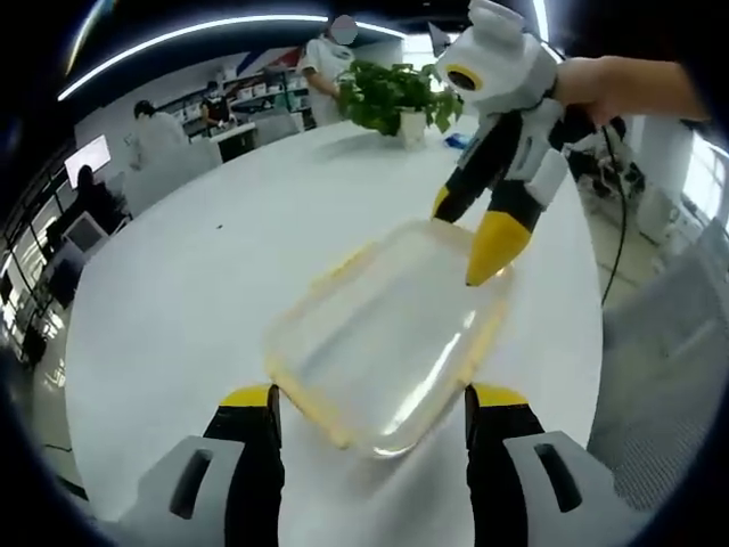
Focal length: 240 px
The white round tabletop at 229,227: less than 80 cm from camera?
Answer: Yes.
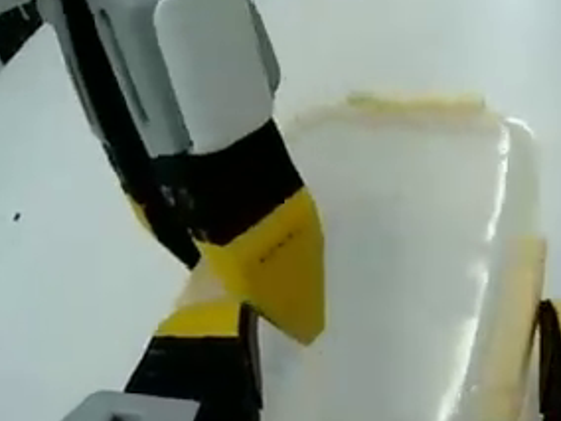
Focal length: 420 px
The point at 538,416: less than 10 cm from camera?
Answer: No.
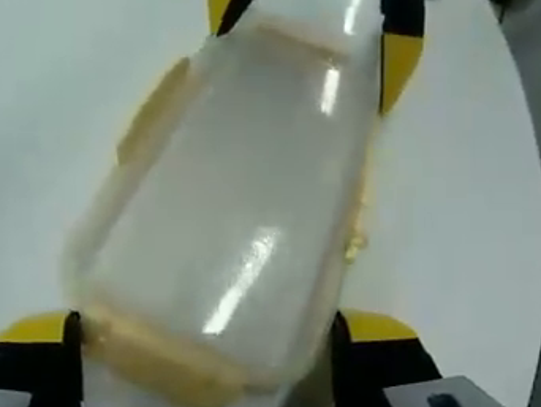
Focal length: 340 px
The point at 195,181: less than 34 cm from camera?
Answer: Yes.
